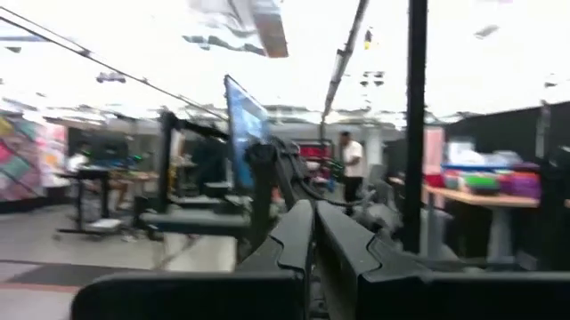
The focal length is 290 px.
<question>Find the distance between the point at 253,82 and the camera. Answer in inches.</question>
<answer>179.4 inches, roughly.</answer>
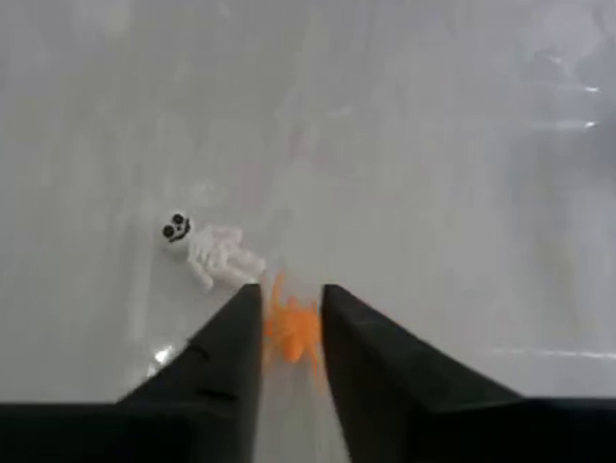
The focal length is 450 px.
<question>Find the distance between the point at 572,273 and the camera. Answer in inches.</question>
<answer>6.5 inches, roughly.</answer>
